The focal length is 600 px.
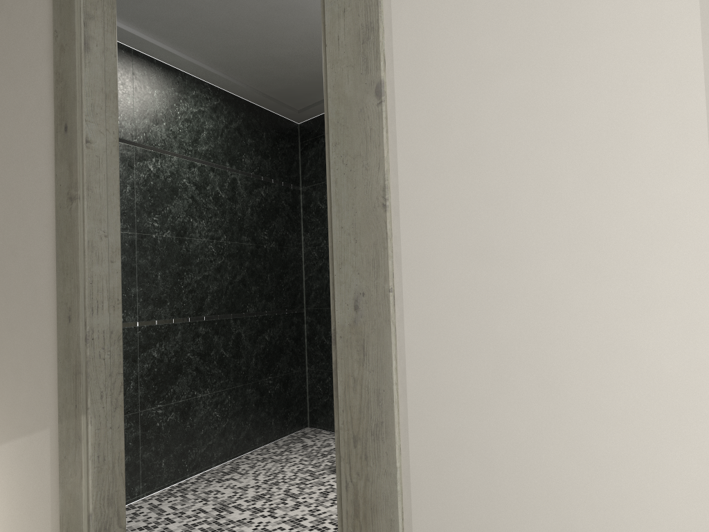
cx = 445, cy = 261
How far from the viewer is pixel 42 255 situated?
2.33 meters

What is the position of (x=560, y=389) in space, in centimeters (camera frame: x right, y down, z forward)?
(27, 30, 142)

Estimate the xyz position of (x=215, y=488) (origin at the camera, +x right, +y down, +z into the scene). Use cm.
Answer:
(-146, 144, 384)

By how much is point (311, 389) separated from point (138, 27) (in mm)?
3232

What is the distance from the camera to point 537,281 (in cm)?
144

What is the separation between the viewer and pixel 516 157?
1469 mm

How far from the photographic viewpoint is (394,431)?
1538 mm

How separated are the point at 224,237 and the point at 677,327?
12.8ft

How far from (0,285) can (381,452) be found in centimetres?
193

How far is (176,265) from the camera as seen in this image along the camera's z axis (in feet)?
13.3

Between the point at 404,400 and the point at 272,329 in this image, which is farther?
the point at 272,329

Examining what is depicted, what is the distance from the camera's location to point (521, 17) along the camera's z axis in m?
1.48

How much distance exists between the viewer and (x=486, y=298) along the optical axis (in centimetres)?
148

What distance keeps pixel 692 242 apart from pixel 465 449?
0.72m

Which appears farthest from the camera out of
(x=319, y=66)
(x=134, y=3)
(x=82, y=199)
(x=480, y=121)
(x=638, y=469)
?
(x=319, y=66)

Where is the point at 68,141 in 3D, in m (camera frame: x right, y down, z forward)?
(-1.40, -0.44, 2.24)

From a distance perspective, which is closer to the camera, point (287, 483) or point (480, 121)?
point (480, 121)

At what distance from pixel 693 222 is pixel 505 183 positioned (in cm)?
44

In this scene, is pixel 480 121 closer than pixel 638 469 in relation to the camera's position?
No

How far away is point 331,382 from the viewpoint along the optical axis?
5.26 meters

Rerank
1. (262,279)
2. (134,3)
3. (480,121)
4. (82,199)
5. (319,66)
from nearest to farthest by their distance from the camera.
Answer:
(480,121) < (82,199) < (134,3) < (319,66) < (262,279)

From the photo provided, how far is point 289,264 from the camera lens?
5.37m

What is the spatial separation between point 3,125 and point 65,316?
0.91 metres
